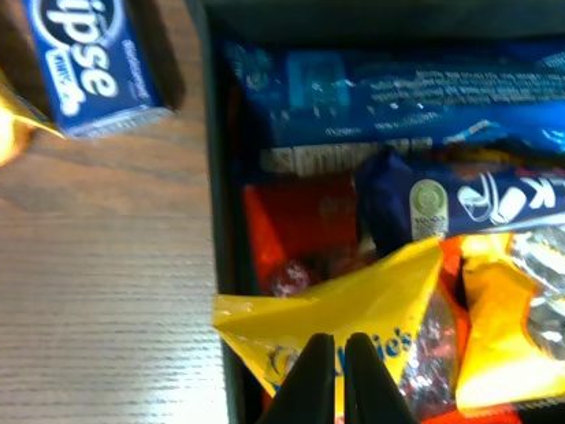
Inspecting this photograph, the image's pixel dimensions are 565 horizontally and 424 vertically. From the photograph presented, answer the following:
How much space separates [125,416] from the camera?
0.20m

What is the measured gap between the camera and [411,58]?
13.3 centimetres

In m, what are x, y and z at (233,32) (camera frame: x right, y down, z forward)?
(-0.014, -0.052, 0.129)

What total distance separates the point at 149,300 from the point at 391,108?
0.13 m

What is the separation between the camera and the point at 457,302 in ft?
0.57

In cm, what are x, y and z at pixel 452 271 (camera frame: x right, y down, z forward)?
(6.9, 2.4, 17.5)

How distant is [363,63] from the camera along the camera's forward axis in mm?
131

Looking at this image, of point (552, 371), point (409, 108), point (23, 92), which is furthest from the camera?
point (23, 92)

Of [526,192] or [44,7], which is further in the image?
[44,7]

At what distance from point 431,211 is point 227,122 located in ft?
0.23

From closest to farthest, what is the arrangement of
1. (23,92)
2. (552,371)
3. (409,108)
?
(409,108), (552,371), (23,92)

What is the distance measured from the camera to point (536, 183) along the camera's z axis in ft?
0.43

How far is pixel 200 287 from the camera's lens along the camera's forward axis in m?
0.20

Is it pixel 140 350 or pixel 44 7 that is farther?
pixel 140 350

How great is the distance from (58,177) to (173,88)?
5.8 centimetres

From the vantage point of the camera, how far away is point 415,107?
12.8 centimetres

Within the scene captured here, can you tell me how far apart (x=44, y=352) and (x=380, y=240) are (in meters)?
0.15

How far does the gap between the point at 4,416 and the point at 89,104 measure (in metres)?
0.13

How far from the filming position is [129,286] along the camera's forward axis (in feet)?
0.64

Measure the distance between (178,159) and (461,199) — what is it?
0.12m

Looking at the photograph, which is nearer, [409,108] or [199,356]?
[409,108]

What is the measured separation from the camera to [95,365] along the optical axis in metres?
0.20

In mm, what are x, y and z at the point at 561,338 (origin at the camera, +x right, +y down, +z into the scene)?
(105, 48, 156)
